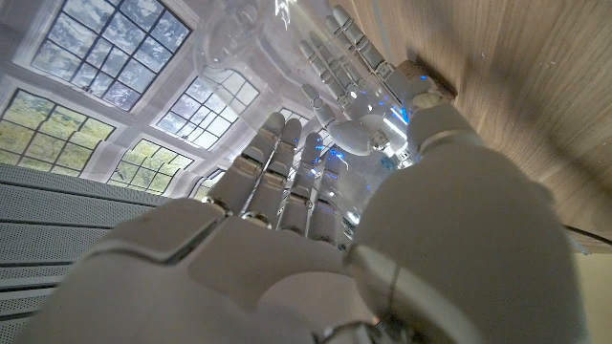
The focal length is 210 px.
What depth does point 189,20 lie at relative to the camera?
0.479m

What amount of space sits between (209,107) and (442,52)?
0.596 metres

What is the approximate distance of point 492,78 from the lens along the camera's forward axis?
0.259 m

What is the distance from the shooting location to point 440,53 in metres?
0.316

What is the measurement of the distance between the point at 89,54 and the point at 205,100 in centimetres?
23.6

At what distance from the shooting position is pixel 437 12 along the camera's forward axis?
0.265m

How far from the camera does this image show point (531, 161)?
300mm

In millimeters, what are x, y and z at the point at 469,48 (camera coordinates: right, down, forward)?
(194, -148, 259)

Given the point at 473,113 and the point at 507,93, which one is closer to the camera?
the point at 507,93

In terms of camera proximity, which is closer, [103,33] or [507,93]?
[507,93]

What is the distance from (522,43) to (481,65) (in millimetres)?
65

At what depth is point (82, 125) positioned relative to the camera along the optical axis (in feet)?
1.826

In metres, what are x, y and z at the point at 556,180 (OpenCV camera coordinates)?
(0.324, 0.001, 0.280)

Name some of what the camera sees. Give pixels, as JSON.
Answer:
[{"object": "see-through bottle", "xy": [234, 34]}]

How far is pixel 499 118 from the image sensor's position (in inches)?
11.68

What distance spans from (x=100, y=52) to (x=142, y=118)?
0.169 meters

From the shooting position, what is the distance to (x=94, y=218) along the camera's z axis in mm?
1210

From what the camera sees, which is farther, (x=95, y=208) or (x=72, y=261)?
(x=95, y=208)
